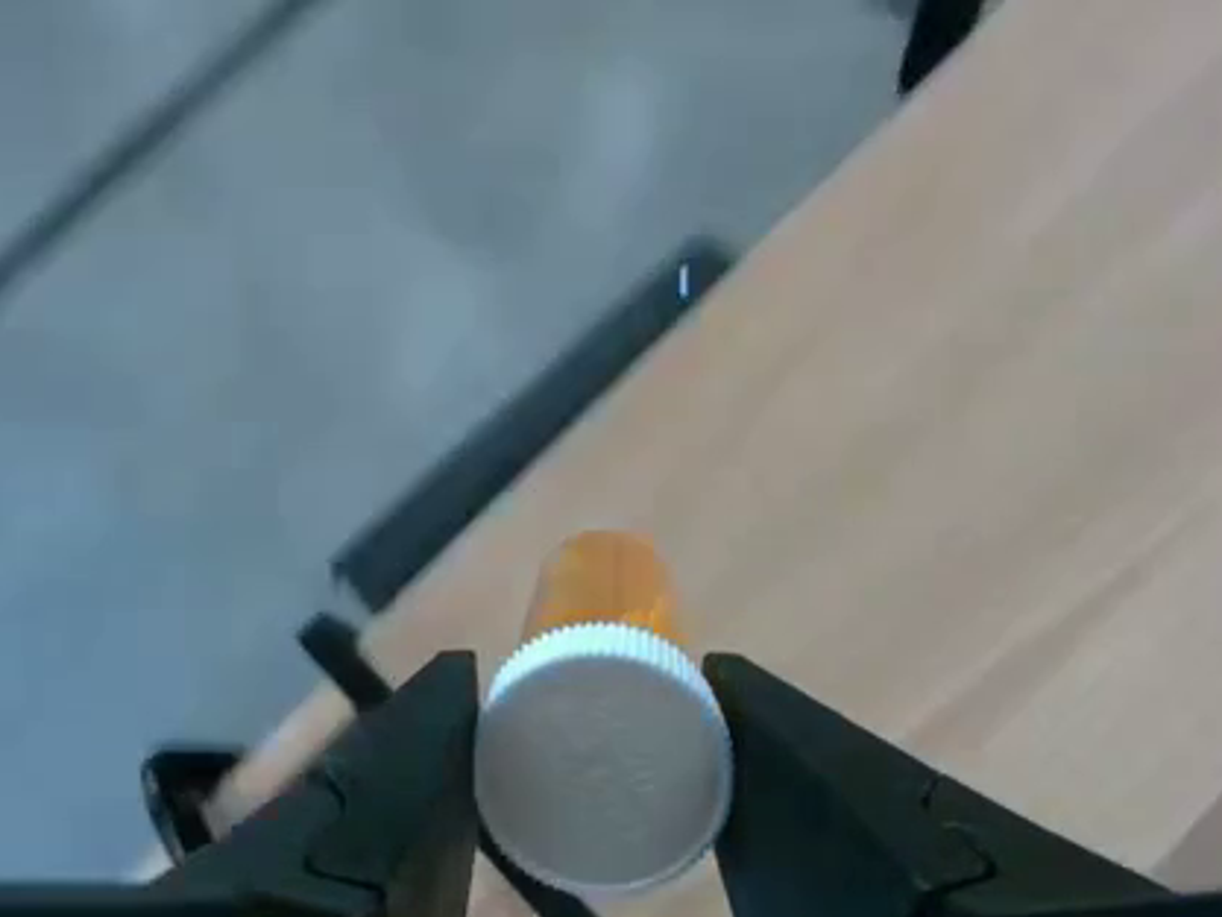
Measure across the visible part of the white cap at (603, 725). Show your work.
Physical size ~ 2.7 cm
Edge pixels: (603, 625), (603, 895)
Size in pixels = 895 - 625 = 270 px
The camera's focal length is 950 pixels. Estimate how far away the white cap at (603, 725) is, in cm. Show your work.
Distance = focal length * physical size / size in pixels = 950 * 2.7 / 270 = 9.5 cm
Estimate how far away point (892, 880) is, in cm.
6.4
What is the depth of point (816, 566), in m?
0.273
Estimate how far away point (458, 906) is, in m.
0.085
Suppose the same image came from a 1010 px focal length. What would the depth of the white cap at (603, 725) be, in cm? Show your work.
Distance = focal length * physical size / size in pixels = 1010 * 2.7 / 270 = 10.1 cm
